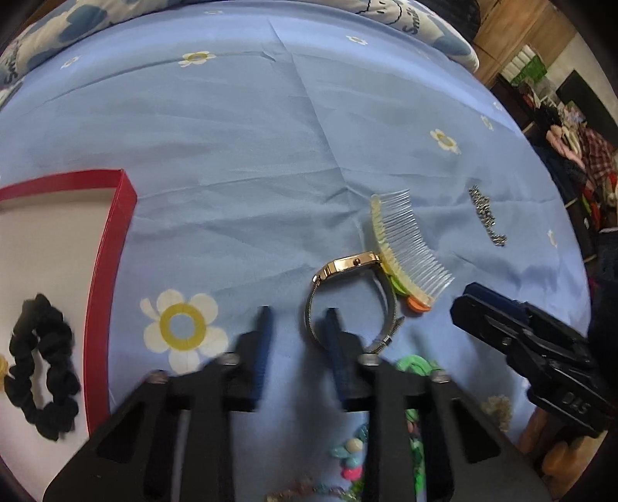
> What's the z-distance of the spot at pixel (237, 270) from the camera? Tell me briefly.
The camera sees the spot at pixel (237, 270) at a depth of 12.9 cm.
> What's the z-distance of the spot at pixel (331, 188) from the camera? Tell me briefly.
The camera sees the spot at pixel (331, 188) at a depth of 16.3 cm.
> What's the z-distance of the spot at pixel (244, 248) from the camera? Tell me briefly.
The camera sees the spot at pixel (244, 248) at a depth of 13.4 cm.
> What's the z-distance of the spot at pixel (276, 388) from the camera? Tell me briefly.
The camera sees the spot at pixel (276, 388) at a depth of 10.8 cm.
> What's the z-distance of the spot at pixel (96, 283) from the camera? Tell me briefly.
The camera sees the spot at pixel (96, 283) at a depth of 8.5 cm.
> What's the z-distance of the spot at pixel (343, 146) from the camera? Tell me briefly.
The camera sees the spot at pixel (343, 146) at a depth of 18.3 cm.
